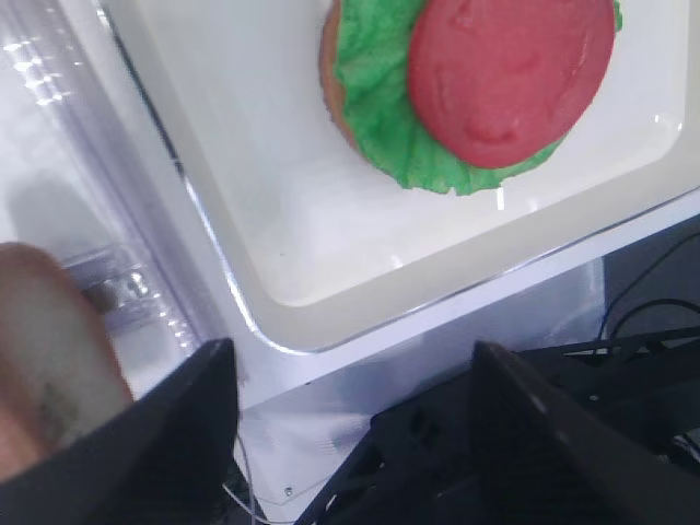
The spot at pixel <190, 149> is at a depth of 20.3 cm.
The camera is separated from the spot at pixel <289, 187> by 22.5 cm.
The spot at pixel <604, 133> has a depth from the camera of 26.7 cm.
